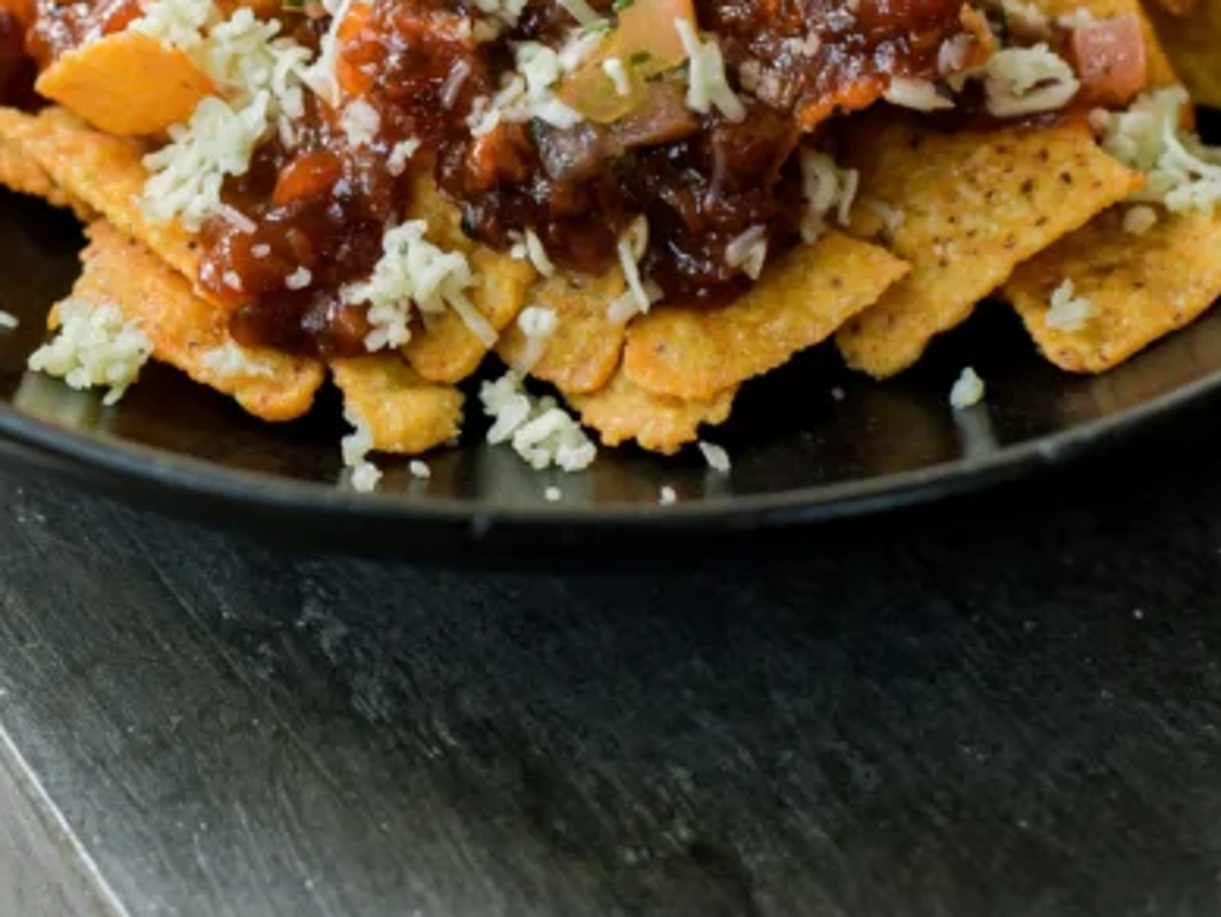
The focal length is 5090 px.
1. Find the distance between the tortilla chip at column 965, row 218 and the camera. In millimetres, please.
618
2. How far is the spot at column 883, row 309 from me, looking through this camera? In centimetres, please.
61.7
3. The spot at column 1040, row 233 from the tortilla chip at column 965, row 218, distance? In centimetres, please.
1.0
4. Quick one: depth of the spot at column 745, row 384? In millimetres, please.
615
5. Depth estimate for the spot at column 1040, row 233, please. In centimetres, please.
61.2
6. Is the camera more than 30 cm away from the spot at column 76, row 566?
Yes.
